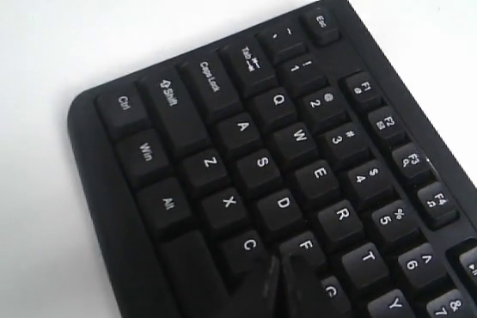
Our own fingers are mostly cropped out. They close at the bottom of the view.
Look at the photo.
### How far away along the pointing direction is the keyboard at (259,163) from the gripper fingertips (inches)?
Approx. 2.4 inches.

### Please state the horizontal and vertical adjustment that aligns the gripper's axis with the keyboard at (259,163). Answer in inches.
0.3 inches left, 0.9 inches up.

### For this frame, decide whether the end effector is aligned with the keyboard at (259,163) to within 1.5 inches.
yes

